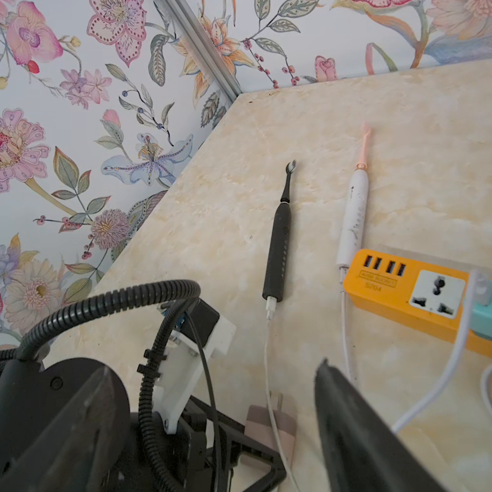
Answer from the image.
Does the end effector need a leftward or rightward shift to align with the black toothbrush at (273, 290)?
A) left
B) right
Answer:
B
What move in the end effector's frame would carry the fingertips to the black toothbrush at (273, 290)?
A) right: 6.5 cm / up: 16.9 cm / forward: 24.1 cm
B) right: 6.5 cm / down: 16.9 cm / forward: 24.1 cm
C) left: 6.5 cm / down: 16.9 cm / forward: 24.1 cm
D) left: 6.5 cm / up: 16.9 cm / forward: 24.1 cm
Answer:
B
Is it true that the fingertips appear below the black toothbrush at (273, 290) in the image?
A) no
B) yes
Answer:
B
